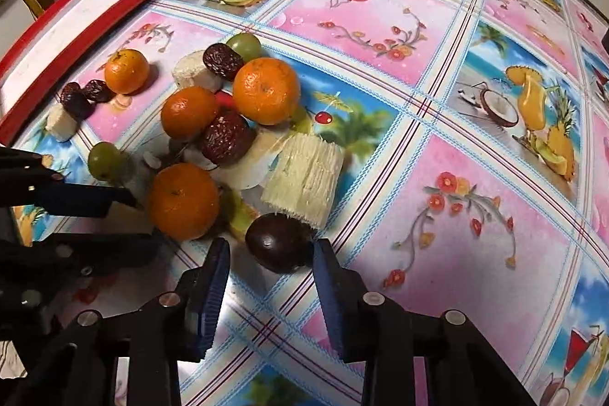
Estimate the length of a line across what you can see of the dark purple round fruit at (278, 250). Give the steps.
True size: about 2.5 cm
Opposite edges: (278, 273), (279, 213)
Size in pixels = sqrt((279 - 278)^2 + (273 - 213)^2) = 60 px
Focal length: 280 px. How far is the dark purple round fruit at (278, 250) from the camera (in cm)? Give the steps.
Depth = focal length * true size / size in pixels = 280 * 2.5 / 60 = 11.7 cm
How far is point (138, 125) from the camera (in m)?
0.183
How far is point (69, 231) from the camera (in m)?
0.157
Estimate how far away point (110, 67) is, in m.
0.177
